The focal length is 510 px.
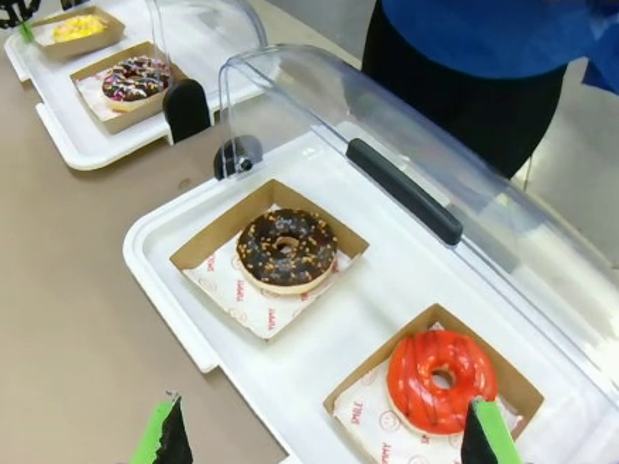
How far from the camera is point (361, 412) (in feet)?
1.324

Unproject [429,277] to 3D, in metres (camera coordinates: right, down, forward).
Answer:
(0.118, 0.044, 0.492)

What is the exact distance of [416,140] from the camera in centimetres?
35.5

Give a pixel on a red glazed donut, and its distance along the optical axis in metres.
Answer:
[442,381], 0.401 metres

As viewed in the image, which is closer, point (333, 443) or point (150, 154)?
point (333, 443)

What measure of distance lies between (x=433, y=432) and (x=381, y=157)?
22.2 cm

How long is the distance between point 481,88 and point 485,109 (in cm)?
3.8

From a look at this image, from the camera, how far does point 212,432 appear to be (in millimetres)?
396

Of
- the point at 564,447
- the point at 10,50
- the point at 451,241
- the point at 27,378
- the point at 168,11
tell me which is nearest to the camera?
the point at 451,241

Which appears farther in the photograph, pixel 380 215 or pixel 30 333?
pixel 380 215

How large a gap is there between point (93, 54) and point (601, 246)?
1.743 m

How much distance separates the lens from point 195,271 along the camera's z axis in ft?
1.595

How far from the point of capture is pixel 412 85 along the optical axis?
29.93 inches

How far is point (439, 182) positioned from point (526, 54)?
0.387 meters

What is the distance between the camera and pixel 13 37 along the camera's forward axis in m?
0.756

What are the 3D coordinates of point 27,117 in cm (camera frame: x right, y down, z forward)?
(-40.5, -17.1, 64.6)

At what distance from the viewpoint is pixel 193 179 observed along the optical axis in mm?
571

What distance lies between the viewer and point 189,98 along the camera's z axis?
57.9cm

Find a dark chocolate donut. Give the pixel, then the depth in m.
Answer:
(286, 250), 0.477 m
